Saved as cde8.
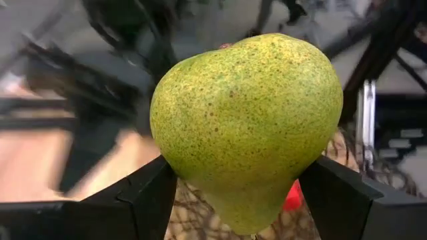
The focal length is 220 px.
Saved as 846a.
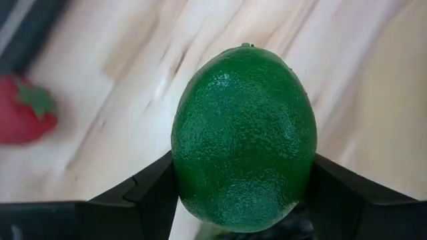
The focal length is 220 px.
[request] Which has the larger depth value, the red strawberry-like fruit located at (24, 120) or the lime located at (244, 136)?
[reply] the red strawberry-like fruit
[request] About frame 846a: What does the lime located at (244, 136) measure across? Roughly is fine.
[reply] about 2 in
